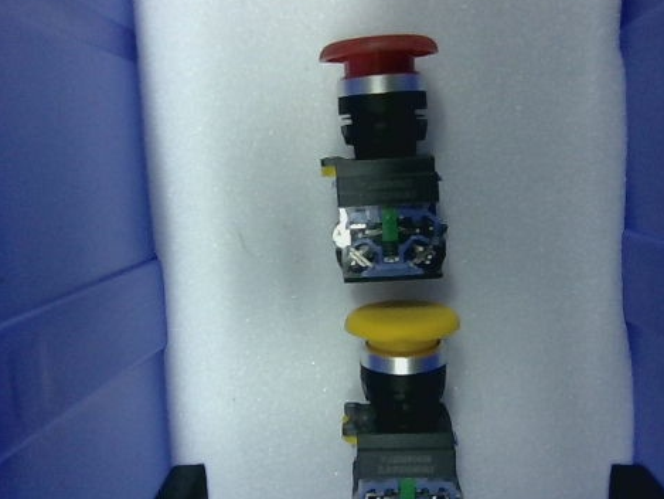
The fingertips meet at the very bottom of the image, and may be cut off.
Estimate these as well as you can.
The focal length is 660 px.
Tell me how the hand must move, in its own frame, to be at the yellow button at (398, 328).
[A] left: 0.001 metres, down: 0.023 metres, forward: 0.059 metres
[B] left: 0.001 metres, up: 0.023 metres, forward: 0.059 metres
[B] left: 0.001 metres, up: 0.023 metres, forward: 0.059 metres
